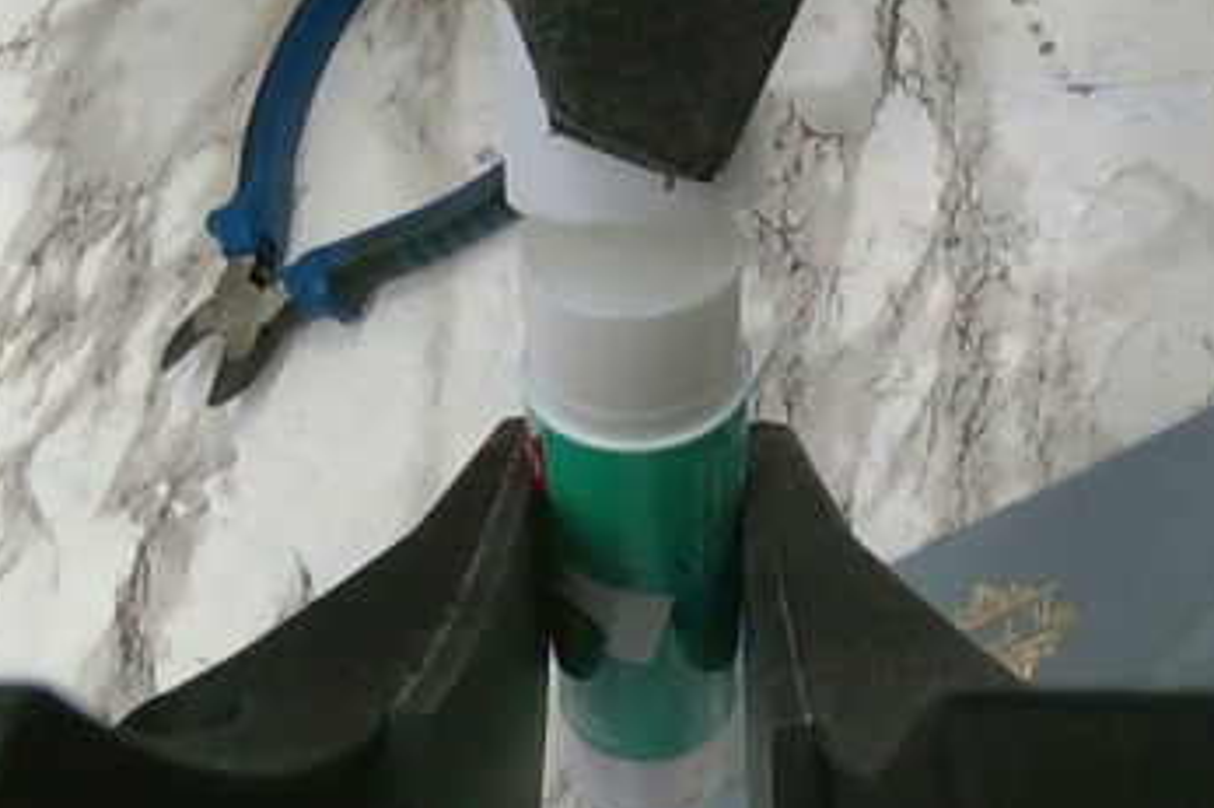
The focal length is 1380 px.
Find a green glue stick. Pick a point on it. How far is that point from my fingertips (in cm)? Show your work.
Where the fingertips would meet: at (652, 456), depth ≈ 14.9 cm
Green glue stick: at (638, 362), depth ≈ 10.5 cm
Ahead = object depth - fingertip depth = 10.5 - 14.9 = -4.4 cm
Right of the fingertips ≈ 0.1 cm
Down from the fingertips ≈ -1.3 cm
Straight-line distance = √(ahead² + right² + down²) = √((-4.4)² + 0.1² + (-1.3)²) = 4.6 cm
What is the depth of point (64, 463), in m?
0.422
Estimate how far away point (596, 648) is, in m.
0.128
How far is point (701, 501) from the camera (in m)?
0.117
